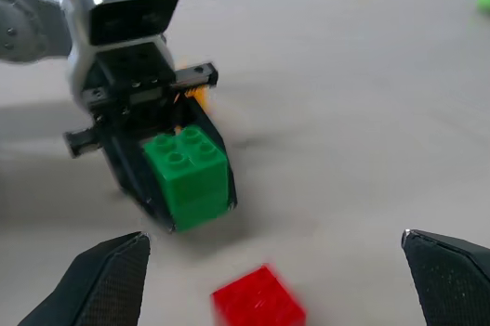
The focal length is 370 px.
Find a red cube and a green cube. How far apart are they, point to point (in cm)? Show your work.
Red cube: at (259, 319), depth ≈ 14.8 cm
Green cube: at (189, 165), depth ≈ 16.8 cm
Difference in the image plane ≈ 7.1 cm
Depth difference = 16.8 − 14.8 = 2.0 cm
Total distance = √(difference in the image plane² + depth difference²) = √(7.1² + 2.0²) = 7.4 cm
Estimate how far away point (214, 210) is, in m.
0.187
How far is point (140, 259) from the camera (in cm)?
9.1
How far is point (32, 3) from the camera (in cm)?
22.3
